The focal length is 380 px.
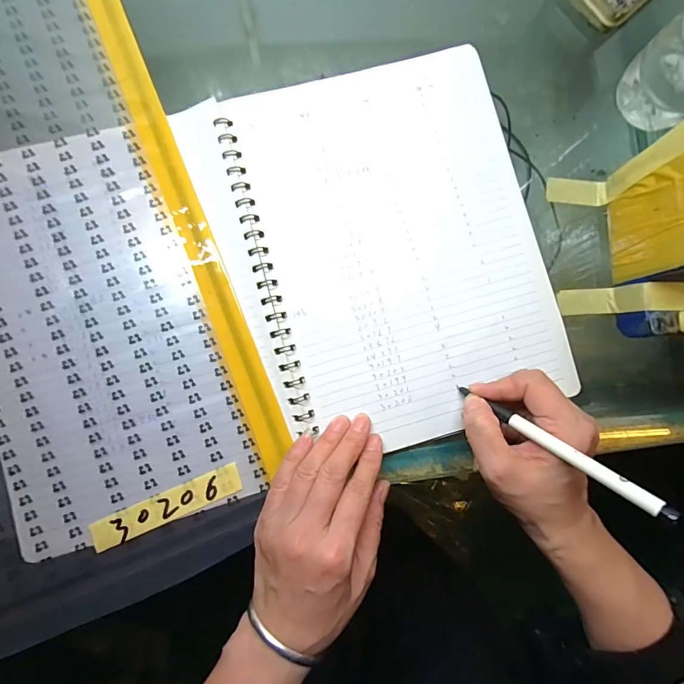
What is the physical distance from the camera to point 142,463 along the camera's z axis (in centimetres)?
26.6

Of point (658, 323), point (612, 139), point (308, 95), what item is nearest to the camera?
point (658, 323)

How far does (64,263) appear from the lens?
27.1 centimetres

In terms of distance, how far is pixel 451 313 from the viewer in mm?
286

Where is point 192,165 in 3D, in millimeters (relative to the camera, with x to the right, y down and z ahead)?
(-111, -130, 278)

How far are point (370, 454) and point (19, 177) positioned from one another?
0.324 metres

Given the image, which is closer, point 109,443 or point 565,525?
point 565,525

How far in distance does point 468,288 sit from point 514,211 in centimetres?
7.3

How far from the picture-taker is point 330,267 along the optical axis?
0.931 ft

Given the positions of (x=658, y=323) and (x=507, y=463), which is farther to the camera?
(x=658, y=323)

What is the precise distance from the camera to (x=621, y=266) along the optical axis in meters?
0.287

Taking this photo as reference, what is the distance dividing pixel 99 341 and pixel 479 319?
280 millimetres

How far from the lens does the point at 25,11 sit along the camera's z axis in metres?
0.285

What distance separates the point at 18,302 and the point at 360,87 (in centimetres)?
30.0

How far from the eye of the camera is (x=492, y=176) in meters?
0.296

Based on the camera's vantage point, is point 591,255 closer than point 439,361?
No

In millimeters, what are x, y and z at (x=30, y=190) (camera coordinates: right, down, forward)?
(-226, -110, 272)

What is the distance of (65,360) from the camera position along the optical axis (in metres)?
0.267

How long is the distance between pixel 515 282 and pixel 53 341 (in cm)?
34.3

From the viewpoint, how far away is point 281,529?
23.5 centimetres

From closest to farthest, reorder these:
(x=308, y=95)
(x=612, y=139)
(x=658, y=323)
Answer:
1. (x=658, y=323)
2. (x=308, y=95)
3. (x=612, y=139)

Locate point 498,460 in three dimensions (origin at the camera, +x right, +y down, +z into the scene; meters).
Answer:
(0.096, 0.073, 0.231)

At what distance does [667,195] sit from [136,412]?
0.392 meters
